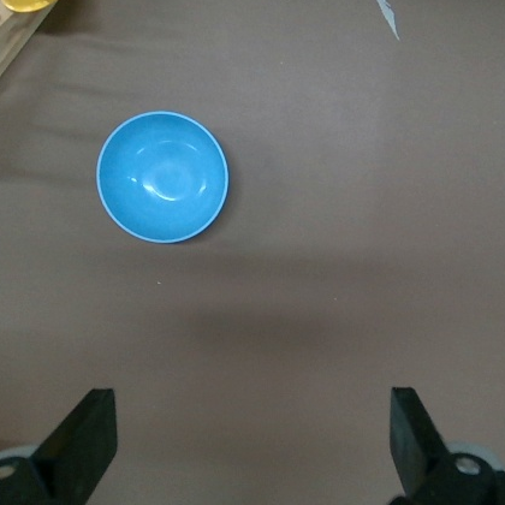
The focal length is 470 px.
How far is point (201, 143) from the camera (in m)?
0.50
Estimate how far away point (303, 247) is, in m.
0.54
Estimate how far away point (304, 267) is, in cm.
54.6
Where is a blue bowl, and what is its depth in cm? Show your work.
Position in the image: (161, 171)
Edges: (96, 177), (227, 177)
Size in pixels = 227 − 96 = 131 px
True size ≈ 13.5 cm
Distance = focal length × true size ÷ size in pixels = 470 × 13.5 ÷ 131 = 48.4 cm
